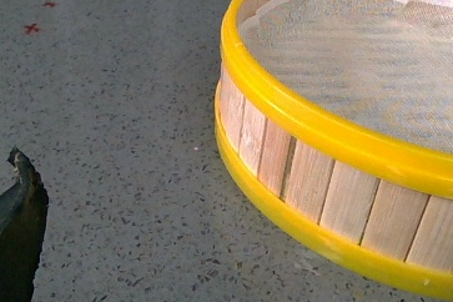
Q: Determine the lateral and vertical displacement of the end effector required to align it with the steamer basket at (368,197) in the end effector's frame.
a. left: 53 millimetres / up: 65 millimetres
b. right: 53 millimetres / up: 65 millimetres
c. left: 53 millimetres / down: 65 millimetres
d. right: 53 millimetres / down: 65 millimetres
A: d.
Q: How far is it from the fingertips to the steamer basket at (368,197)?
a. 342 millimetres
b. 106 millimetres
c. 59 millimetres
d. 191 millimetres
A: b.
